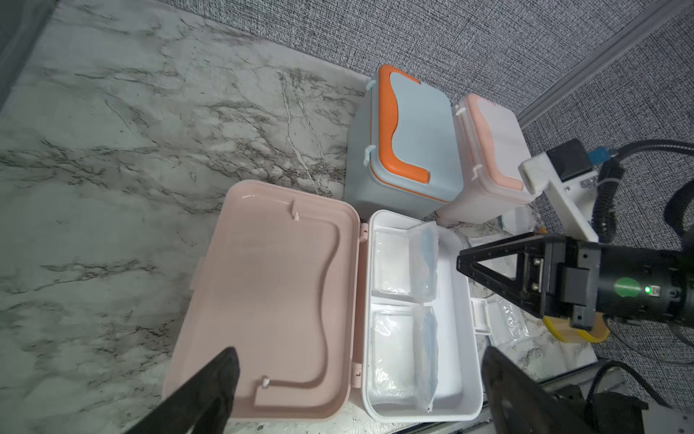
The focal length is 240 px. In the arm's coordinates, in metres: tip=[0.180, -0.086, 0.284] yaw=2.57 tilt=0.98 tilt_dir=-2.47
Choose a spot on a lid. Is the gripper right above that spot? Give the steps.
Lid: pixel (273, 296)
Spot straight below the gripper: (277, 348)
Gap right in the image ≈ -0.008 m
Gap up in the image ≈ 0.048 m
Image right, in the arm's axes = (cos(yaw), sin(yaw)) = (cos(2.57), sin(2.57)) = (-0.841, 0.541)
Image up, in the arm's axes = (-sin(yaw), cos(yaw)) = (-0.541, -0.841)
Move = gap right · image right + gap up · image up = -0.008 · (-0.841, 0.541) + 0.048 · (-0.541, -0.841) = (-0.019, -0.045) m
Target = tip + move = (0.180, -0.086) + (-0.019, -0.045) = (0.161, -0.131) m
Distance to move = √((-0.019)² + (-0.045)²) = 0.049 m
Lined up (within 0.02 m)? 0.049 ≥ 0.02, so no
